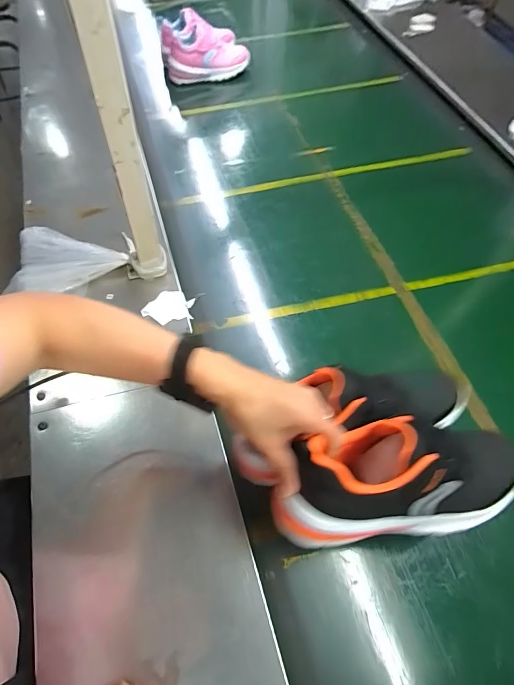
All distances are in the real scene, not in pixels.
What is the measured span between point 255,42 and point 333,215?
0.97 meters

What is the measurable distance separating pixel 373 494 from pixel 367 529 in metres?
0.06

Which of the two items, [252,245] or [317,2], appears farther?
[317,2]

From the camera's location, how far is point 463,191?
3.159 feet

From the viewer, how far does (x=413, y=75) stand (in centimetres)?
131.1

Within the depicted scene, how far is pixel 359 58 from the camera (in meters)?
1.45

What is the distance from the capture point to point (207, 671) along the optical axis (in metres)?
0.35

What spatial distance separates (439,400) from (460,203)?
0.64m

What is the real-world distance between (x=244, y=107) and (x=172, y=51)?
0.27 metres

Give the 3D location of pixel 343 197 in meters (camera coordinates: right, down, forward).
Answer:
(0.181, -0.296, 0.911)

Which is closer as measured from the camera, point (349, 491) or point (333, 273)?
point (349, 491)

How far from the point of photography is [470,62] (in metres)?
1.56

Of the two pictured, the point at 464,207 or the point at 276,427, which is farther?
the point at 464,207

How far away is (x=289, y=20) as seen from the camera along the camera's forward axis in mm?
1762

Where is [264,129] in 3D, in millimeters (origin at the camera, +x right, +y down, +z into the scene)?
(6, -531, 1100)

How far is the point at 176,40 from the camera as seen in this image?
1203 millimetres

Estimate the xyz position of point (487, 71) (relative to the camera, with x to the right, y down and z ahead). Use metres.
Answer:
(0.755, -0.868, 1.539)

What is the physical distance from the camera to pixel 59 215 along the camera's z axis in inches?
31.71

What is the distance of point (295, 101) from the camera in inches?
46.49

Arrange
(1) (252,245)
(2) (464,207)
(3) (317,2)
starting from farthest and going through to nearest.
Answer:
(3) (317,2)
(2) (464,207)
(1) (252,245)

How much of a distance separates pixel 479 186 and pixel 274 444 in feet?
2.93

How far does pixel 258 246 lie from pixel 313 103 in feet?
1.96

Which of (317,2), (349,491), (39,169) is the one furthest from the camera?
(317,2)
